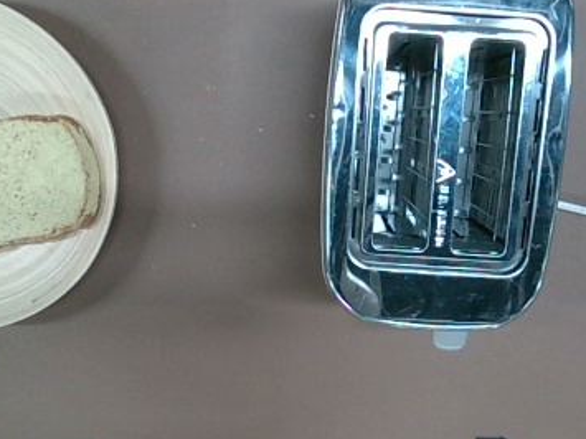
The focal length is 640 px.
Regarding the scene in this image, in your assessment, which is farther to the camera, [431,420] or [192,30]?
[431,420]

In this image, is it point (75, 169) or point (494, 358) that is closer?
point (75, 169)

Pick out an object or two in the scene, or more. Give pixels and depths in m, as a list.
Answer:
- toaster (449, 174): 0.411 m
- toast (14, 185): 0.581 m

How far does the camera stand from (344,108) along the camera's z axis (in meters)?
0.407

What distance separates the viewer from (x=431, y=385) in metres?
0.624

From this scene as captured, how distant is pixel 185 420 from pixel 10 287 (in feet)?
0.690

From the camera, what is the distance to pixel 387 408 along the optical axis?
2.070 ft

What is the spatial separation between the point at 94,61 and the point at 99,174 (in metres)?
0.107

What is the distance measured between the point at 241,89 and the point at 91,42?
144 mm

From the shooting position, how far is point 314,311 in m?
0.619

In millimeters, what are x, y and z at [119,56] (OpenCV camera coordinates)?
(-158, -149, 593)

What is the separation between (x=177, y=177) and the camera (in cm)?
60.7

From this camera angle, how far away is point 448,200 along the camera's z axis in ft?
1.359

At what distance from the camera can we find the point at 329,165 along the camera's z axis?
1.362ft

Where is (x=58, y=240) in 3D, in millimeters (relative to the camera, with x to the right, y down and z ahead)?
(-213, 19, 593)

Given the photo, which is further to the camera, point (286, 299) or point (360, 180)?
point (286, 299)

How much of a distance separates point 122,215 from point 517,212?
370mm

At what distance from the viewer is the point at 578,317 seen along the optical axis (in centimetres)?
60.3
